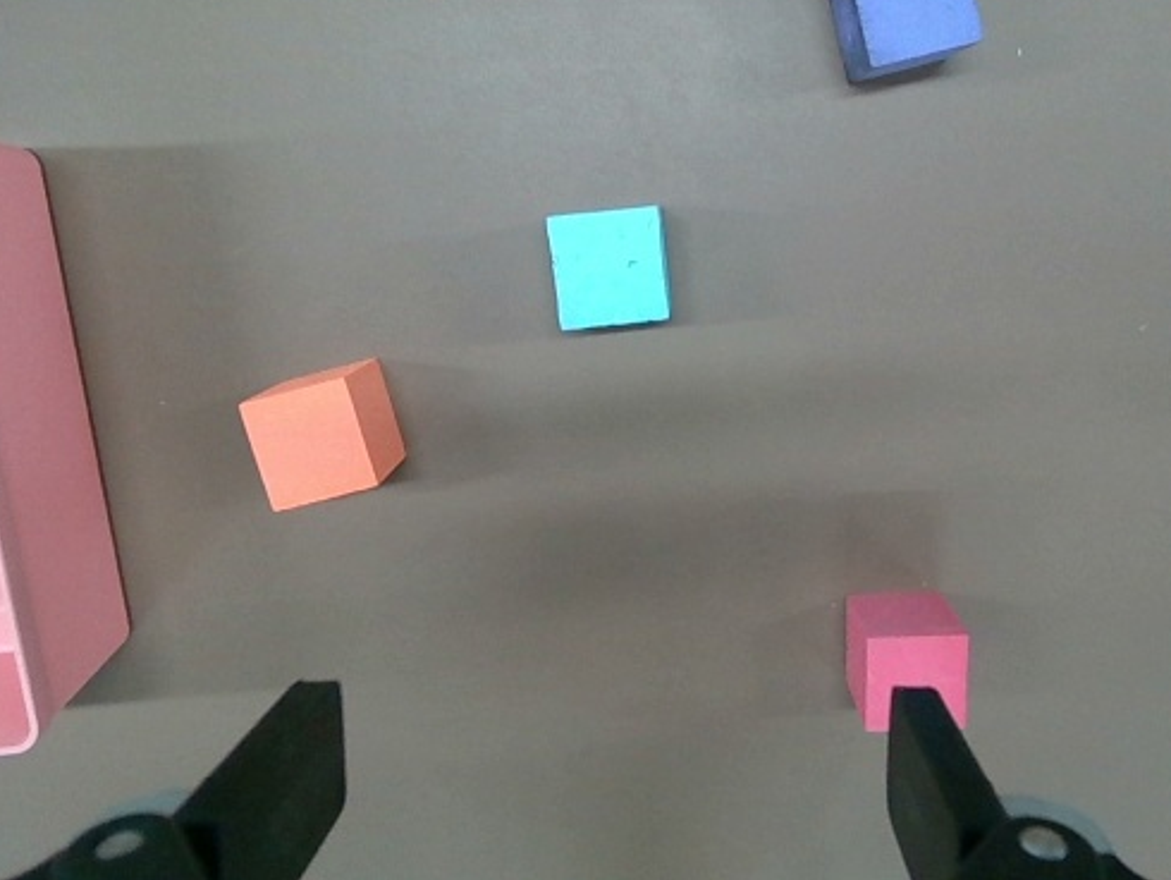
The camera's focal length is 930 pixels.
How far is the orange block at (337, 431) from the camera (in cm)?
49.1
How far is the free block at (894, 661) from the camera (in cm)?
53.9
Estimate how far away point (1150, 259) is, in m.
0.546
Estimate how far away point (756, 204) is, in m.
0.536
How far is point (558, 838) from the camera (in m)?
0.604
